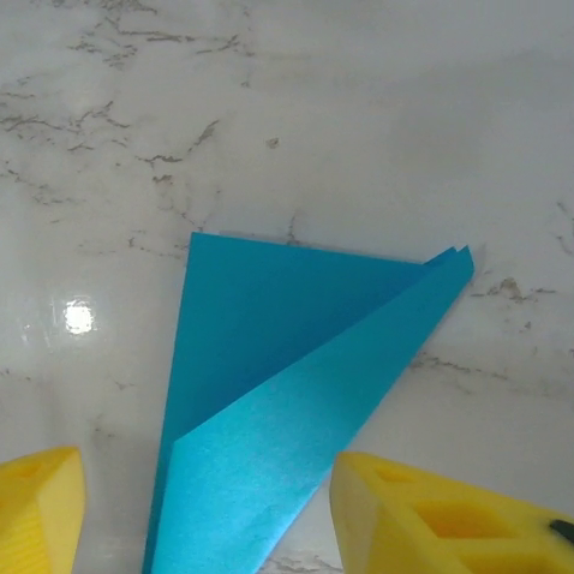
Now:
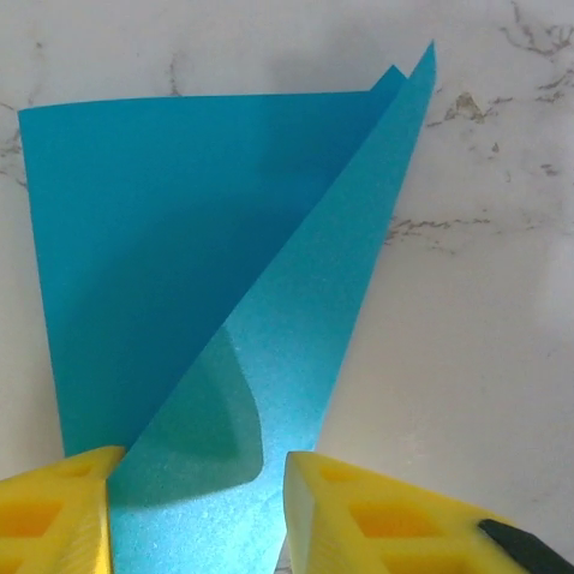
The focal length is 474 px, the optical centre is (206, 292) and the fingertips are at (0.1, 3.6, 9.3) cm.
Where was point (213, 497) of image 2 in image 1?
[234, 487]
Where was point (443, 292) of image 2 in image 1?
[452, 418]
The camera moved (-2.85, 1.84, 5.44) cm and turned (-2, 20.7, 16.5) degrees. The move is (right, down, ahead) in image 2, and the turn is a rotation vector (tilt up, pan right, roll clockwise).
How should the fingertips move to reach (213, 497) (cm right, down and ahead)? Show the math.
In image 1: (234, 487)
Lens distortion: small
Corrected for the turn = (234, 487) rotated by (2, -20.7, -16.5) degrees = (116, 481)
Shift in x = 116 - 213 = -97 px
Pixels from centre = 116 - 206 = -90 px
Depth = (focal length × move right - pixels from centre × move ahead) / shift = (474 × (-2.85) - (-90) × 5.44) / (-97) = (-1350.9 - (-489.6)) / (-97) = -861.3 / (-97) = 8.9 cm
Right of the camera = (x - centre x) × depth / focal length = (213 - 206) × 8.9 / 474 = 0.1 cm
Down from the camera = (y - centre y) × depth / focal length = (497 - 292) × 8.9 / 474 = 3.8 cm
Offset = (right, down, depth) - fingertips = (0.1, 3.8, 8.9) - (0.1, 3.6, 9.3) = (0.0, 0.2, -0.4) cm
Is that point where the fingertips would close? yes
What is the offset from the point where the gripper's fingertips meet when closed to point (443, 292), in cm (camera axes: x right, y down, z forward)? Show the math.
In image 1: (452, 418)
Lens distortion: small
Corrected for the turn = (452, 418) rotated by (2, -20.7, -16.5) degrees = (282, 344)
Shift in x = 282 - 443 = -161 px
Pixels from centre = 282 - 206 = 76 px
Depth = (focal length × move right - pixels from centre × move ahead) / shift = (474 × (-2.85) - 76 × 5.44) / (-161) = (-1350.9 - 413.44) / (-161) = -1764.34 / (-161) = 11.0 cm
Right of the camera = (x - centre x) × depth / focal length = (443 - 206) × 11.0 / 474 = 5.5 cm
Down from the camera = (y - centre y) × depth / focal length = (292 - 292) × 11.0 / 474 = 0.0 cm
Offset = (right, down, depth) - fingertips = (5.5, 0.0, 11.0) - (0.1, 3.6, 9.3) = (5.4, -3.6, 1.7) cm
Is that point where the fingertips would close? no
